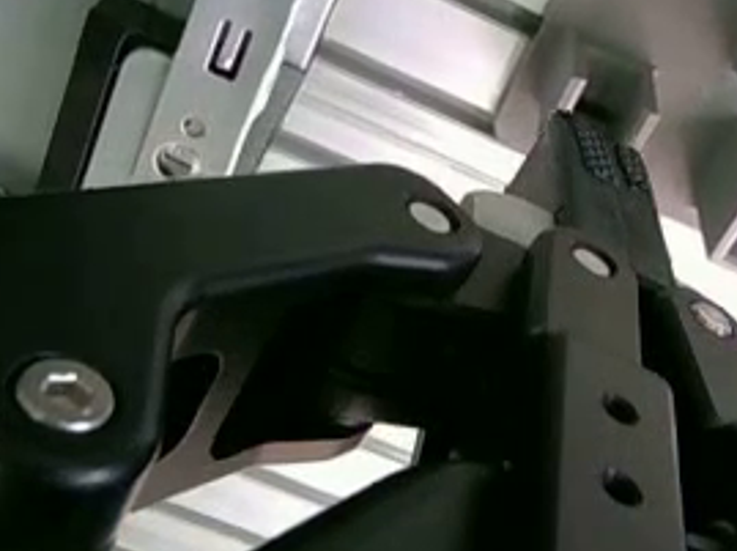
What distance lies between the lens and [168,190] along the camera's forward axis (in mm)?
101

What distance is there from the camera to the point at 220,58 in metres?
0.201

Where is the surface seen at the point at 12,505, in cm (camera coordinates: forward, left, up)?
(7.1, 2.2, -1.4)

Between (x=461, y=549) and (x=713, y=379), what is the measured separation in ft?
0.139

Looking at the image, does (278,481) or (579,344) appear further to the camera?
(278,481)

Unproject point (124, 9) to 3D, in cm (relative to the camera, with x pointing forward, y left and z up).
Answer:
(20.6, 4.5, 4.9)

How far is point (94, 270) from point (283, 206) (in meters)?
0.023

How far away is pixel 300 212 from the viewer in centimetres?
10.6

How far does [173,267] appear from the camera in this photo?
9.2 cm

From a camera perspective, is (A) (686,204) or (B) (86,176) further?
(A) (686,204)

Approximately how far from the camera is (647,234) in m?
0.141

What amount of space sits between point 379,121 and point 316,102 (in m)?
0.023

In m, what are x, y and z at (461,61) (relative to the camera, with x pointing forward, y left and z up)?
(0.374, -0.033, 0.074)

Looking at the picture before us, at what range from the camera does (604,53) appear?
357 millimetres

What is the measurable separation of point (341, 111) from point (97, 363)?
0.319 metres

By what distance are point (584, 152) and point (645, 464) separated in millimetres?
78

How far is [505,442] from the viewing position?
0.099 meters

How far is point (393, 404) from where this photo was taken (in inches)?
4.47

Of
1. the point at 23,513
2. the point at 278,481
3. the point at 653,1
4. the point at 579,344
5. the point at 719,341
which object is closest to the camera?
the point at 23,513

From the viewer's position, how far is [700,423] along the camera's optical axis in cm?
10.6

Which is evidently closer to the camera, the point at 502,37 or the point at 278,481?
the point at 502,37

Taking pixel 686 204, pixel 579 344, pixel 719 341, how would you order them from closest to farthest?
1. pixel 579 344
2. pixel 719 341
3. pixel 686 204
